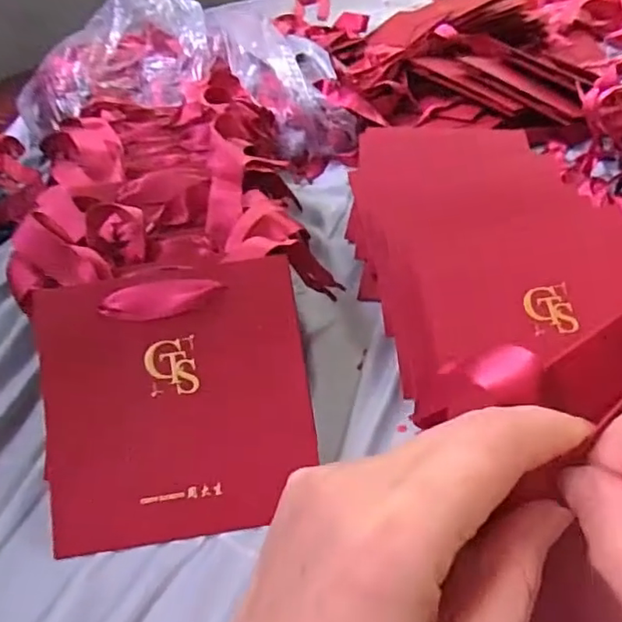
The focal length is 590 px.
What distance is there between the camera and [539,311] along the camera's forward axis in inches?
13.47

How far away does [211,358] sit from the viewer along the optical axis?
0.322 meters

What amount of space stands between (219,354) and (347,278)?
15.8 centimetres

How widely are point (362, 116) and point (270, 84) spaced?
3.94 inches

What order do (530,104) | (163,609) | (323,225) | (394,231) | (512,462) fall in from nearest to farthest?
(512,462) < (163,609) < (394,231) < (323,225) < (530,104)

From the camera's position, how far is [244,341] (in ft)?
1.055

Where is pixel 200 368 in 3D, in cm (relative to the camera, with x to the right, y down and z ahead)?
(-6.0, 3.1, 32.2)

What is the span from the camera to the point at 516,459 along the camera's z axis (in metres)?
0.144

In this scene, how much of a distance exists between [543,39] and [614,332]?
0.710 m

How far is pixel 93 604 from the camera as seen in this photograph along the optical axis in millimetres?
280

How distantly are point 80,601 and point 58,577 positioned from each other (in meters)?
0.020

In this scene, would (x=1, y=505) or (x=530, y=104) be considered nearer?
(x=1, y=505)

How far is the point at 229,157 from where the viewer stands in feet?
1.302

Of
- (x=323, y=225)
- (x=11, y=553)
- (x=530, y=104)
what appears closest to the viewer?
(x=11, y=553)

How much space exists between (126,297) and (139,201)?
0.123m

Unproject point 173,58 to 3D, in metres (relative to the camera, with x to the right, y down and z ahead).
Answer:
(-0.154, -0.282, 0.664)

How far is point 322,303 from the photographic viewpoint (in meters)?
0.427

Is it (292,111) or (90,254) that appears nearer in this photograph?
(90,254)

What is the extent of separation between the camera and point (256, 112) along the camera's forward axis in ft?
1.731

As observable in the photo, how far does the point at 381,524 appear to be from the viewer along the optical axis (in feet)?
0.447

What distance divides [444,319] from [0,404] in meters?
0.281

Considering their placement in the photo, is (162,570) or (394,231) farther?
(394,231)

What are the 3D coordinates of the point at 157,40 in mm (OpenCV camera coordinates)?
(-177, -313, 687)
